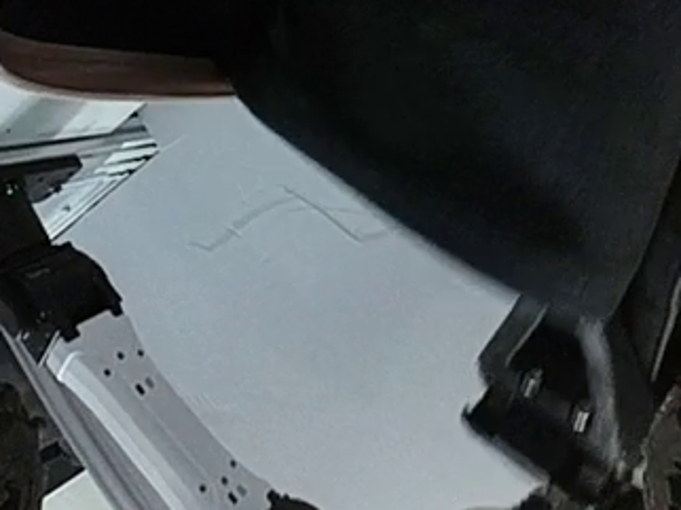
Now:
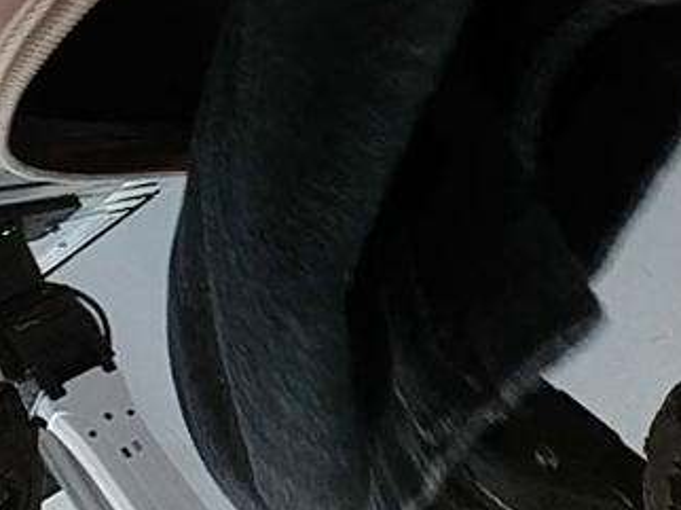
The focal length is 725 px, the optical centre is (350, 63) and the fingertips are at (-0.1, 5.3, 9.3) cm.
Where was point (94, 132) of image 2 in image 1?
[76, 51]
